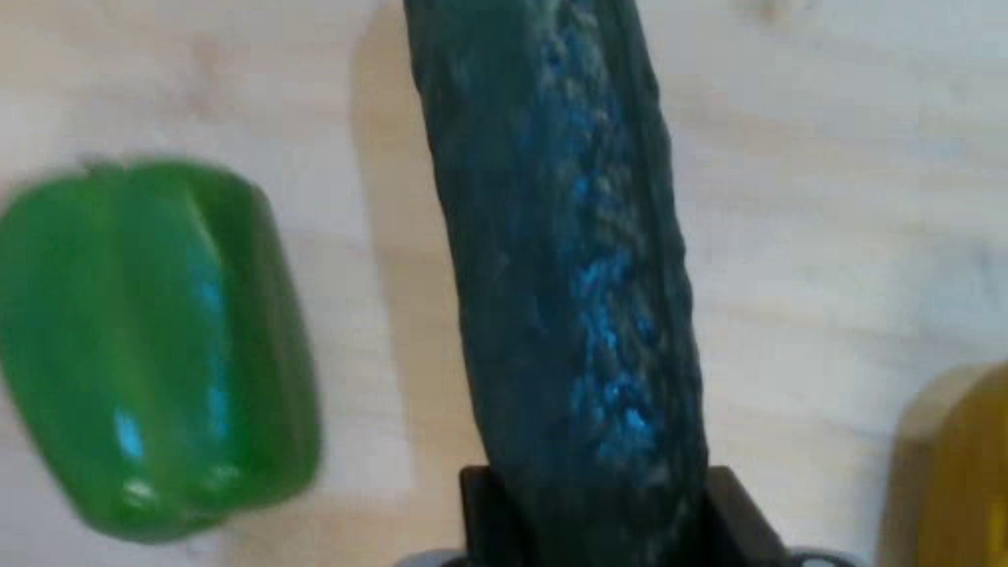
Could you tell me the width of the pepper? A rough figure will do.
7 cm.
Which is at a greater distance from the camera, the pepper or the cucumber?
The pepper.
